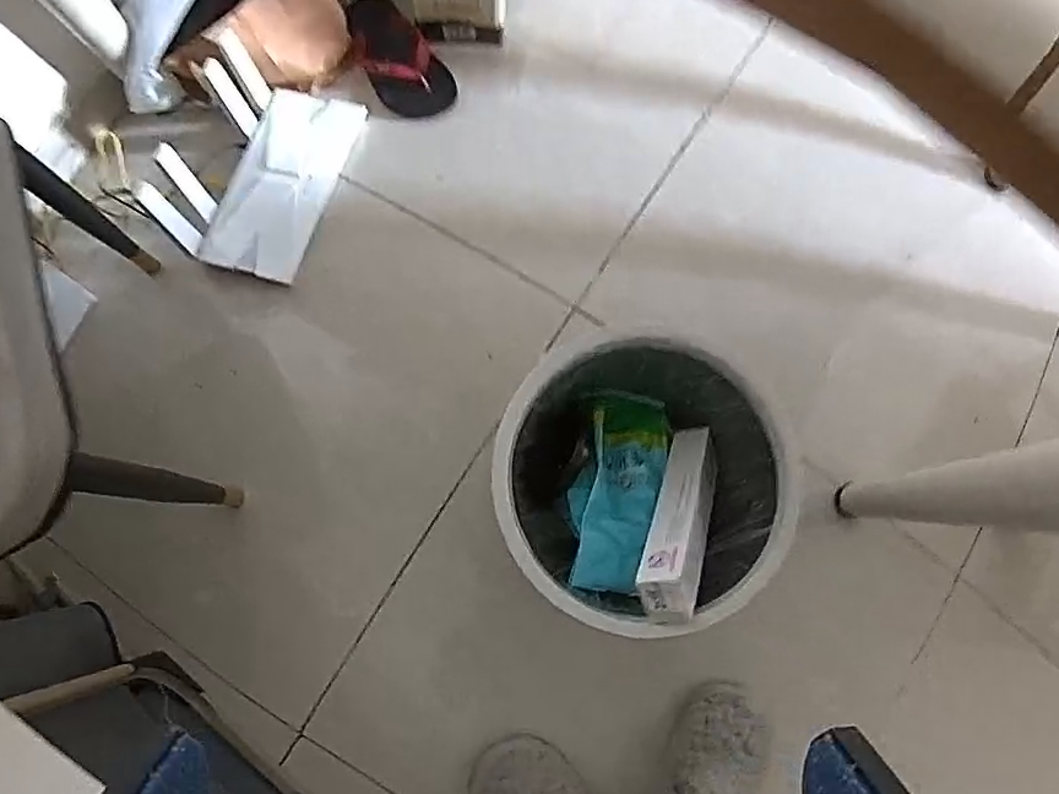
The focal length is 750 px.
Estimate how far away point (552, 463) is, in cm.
73.5
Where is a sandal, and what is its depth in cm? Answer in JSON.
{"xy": [403, 65], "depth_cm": 92.8}
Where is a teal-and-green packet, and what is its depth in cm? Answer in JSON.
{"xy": [618, 488], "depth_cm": 65.5}
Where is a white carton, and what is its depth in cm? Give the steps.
Pixel: (675, 525)
Endpoints: (661, 624), (693, 429)
Size in pixels = sqrt((693 - 661)^2 + (624 - 429)^2) = 198 px
Physical size ≈ 16.9 cm
Depth = focal length * physical size / size in pixels = 750 * 16.9 / 198 = 64.0 cm
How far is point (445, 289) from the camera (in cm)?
91.8
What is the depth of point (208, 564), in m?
0.897
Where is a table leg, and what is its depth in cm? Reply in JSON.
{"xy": [1047, 488], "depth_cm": 46.8}
